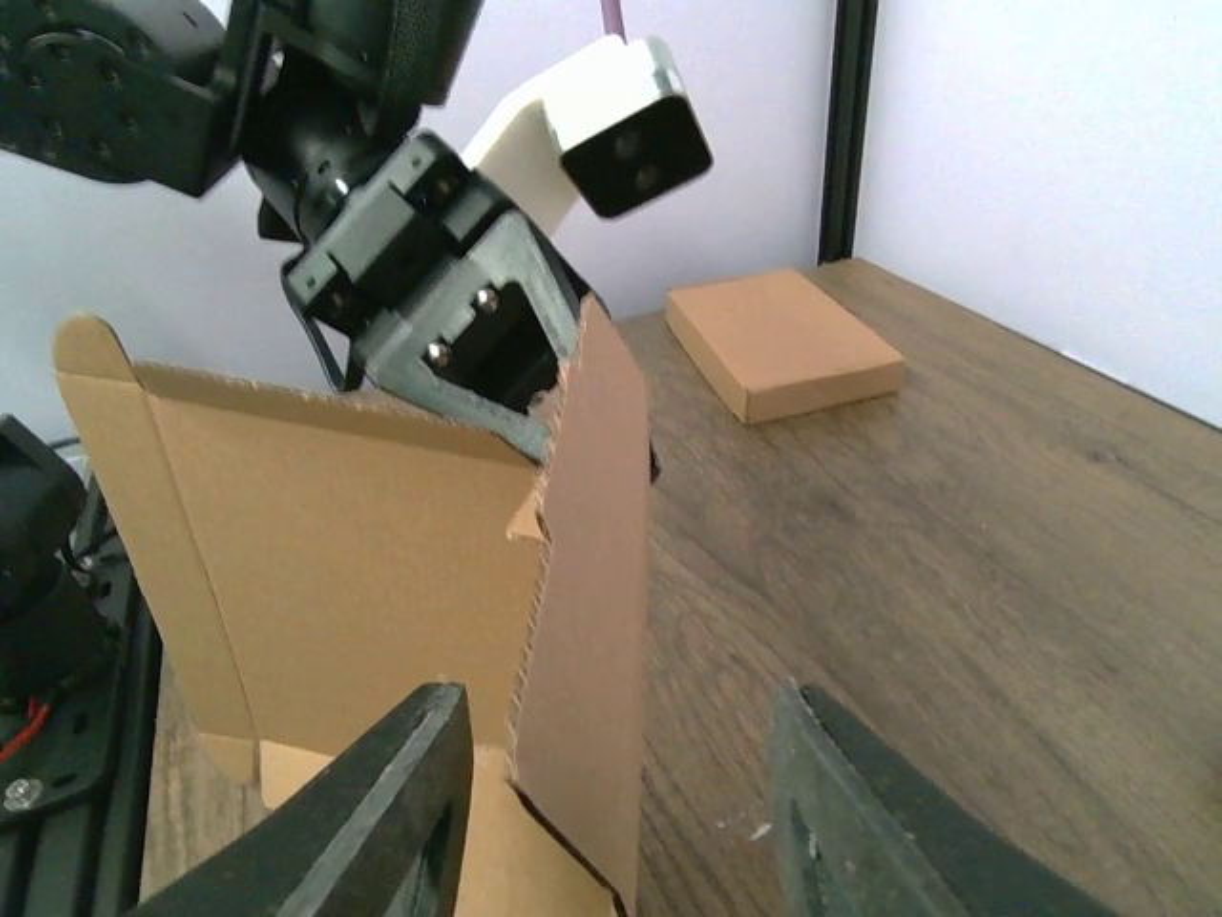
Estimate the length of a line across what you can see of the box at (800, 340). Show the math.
Actual span ≈ 15.0 cm
Edge pixels: (692, 360), (868, 328)
Span in pixels = √((868 − 692)² + (360 − 328)²) = 179 px
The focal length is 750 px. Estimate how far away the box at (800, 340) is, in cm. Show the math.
Distance from the camera = focal length × actual span ÷ span in pixels = 750 × 15.0 ÷ 179 = 62.8 cm
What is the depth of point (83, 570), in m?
0.490
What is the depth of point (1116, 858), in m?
0.303
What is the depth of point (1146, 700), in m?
0.359
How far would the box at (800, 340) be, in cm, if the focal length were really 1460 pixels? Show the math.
Distance from the camera = focal length × actual span ÷ span in pixels = 1460 × 15.0 ÷ 179 = 122.3 cm
